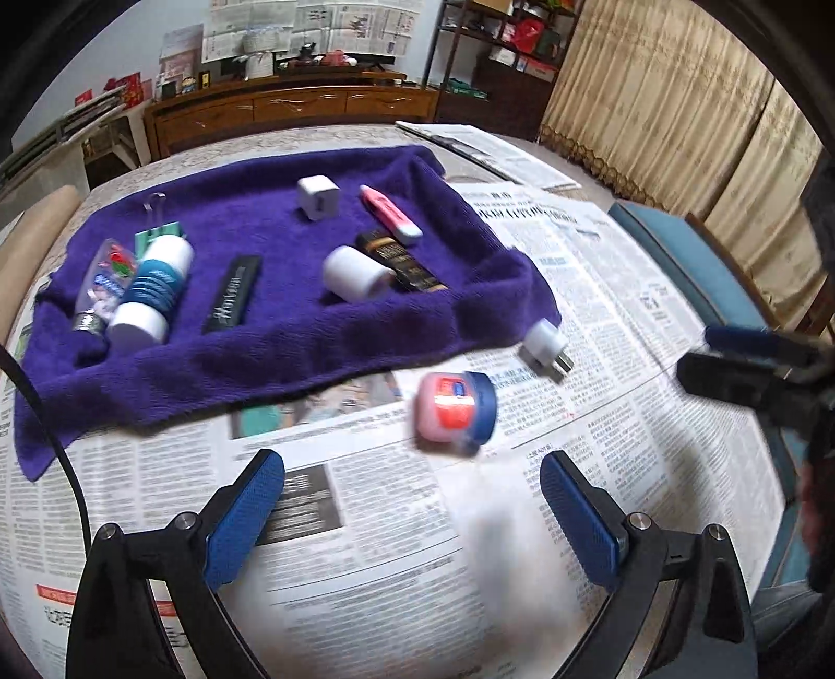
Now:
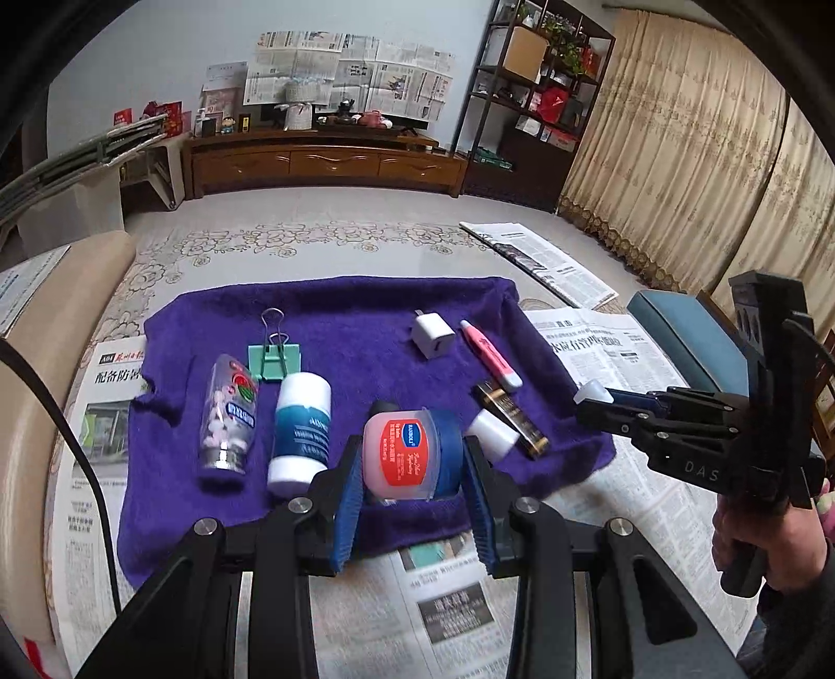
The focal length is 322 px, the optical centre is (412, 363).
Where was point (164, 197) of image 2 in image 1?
[129, 164]
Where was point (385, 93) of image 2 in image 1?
[348, 33]
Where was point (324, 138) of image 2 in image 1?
[286, 82]
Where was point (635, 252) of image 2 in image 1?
[623, 179]
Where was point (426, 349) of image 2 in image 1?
[310, 210]
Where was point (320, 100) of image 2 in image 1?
[280, 47]
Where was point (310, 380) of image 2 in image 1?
[168, 241]
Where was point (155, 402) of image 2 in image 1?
[50, 292]
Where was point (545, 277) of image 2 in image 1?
[486, 160]
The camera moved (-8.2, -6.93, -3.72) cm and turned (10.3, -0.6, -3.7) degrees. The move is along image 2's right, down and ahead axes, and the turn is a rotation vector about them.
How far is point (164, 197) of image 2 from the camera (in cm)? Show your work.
Same point in image 1: (129, 164)
Lens distortion: too large to triangulate
Depth by eye ≈ 122.5 cm
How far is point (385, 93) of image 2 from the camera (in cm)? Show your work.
Same point in image 1: (348, 33)
Lens distortion: too large to triangulate
Depth by eye ≈ 145.3 cm
